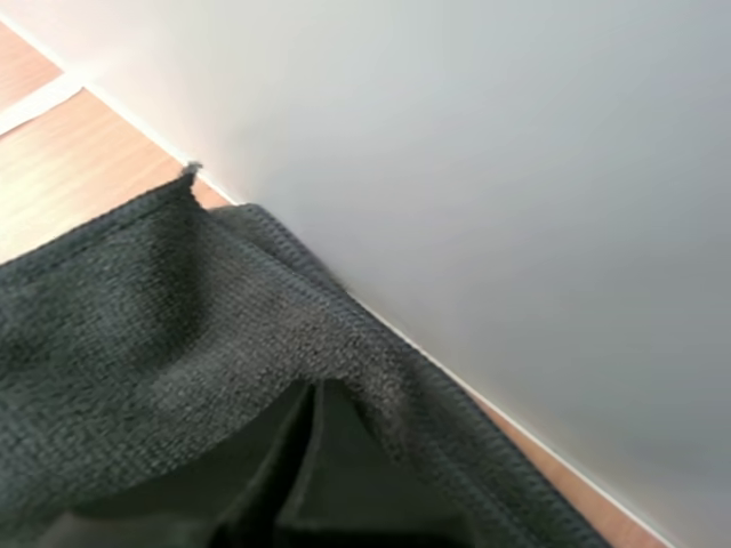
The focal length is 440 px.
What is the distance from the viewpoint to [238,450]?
0.243 ft

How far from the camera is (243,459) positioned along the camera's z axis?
0.071 meters

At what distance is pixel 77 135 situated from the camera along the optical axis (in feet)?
0.567

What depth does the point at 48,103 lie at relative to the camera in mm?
181

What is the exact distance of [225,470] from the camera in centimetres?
6.6

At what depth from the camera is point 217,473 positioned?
6.5 cm

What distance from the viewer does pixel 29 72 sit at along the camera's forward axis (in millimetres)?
189
